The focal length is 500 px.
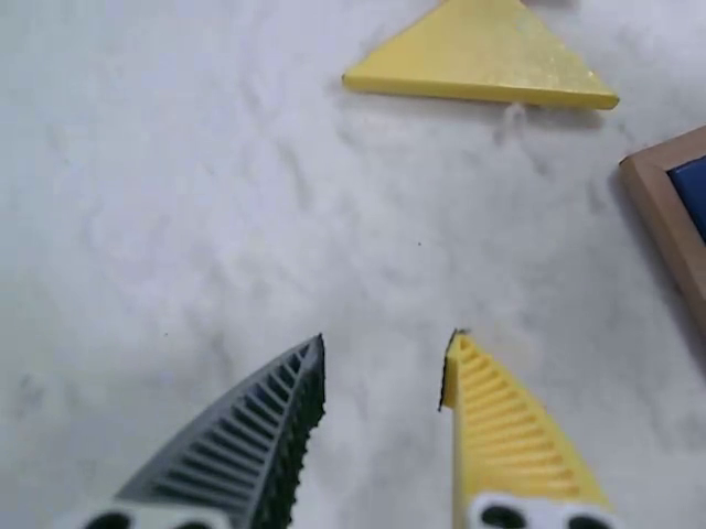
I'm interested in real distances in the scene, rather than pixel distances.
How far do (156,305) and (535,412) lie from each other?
114mm

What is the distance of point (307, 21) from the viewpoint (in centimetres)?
16.4

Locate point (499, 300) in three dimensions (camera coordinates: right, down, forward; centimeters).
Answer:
(4.9, 1.3, 15.6)

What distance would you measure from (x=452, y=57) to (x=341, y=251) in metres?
0.07

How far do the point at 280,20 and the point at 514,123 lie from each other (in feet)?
0.27

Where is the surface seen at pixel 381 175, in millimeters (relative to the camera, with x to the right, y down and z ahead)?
(13, -26, 159)

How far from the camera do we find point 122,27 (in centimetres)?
17.1

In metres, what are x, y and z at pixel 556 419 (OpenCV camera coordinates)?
(0.065, 0.049, 0.153)

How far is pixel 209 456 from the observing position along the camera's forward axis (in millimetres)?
93

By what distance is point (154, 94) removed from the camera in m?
0.17

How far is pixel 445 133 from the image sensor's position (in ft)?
0.52

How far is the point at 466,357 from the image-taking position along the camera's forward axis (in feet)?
0.40

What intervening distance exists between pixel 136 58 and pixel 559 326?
162mm

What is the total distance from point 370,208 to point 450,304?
3.9cm

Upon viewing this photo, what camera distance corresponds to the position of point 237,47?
0.17m

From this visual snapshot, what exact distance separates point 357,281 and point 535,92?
3.18 inches

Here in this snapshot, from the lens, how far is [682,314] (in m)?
0.15

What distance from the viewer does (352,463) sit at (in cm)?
15.4
